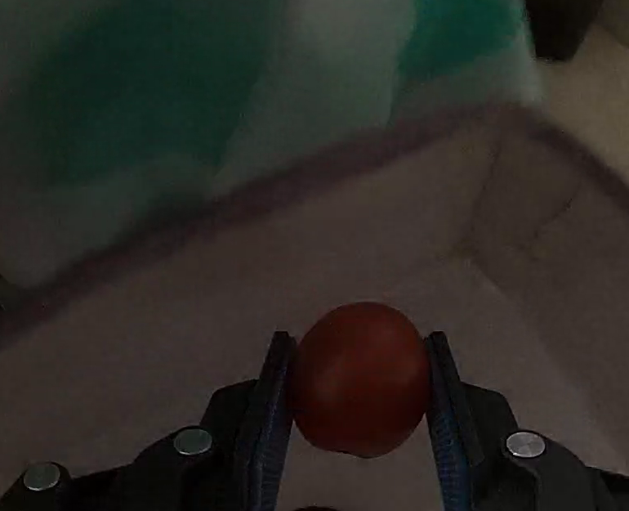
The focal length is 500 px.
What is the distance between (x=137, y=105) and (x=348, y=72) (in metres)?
0.055

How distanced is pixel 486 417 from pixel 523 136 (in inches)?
4.73

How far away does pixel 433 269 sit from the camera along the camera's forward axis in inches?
10.34

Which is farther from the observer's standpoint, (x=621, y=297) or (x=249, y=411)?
(x=621, y=297)

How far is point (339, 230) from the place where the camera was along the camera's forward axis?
0.196 metres

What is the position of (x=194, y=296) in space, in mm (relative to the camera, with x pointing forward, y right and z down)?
(191, -46, 16)

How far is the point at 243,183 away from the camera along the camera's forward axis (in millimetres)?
158

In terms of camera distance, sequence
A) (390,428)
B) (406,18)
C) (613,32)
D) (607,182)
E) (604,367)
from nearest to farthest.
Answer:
(390,428) → (406,18) → (607,182) → (604,367) → (613,32)

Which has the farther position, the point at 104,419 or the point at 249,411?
the point at 104,419

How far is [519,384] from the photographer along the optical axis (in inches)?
9.11

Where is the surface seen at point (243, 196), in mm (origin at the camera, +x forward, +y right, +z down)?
(160, -23, -19)

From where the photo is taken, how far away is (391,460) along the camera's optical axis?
224mm

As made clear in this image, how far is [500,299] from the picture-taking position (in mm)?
251

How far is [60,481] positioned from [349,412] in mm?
58

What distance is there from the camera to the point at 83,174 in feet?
0.409

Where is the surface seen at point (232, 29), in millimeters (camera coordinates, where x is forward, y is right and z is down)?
(97, -18, -47)

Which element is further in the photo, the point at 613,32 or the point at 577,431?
the point at 613,32

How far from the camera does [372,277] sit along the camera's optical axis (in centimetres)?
24.4

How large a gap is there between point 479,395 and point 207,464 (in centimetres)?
5.5

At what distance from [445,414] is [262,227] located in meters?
0.102

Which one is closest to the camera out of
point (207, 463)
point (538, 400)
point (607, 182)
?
point (207, 463)

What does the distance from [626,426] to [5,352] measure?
0.269m

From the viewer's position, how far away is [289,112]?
0.132m
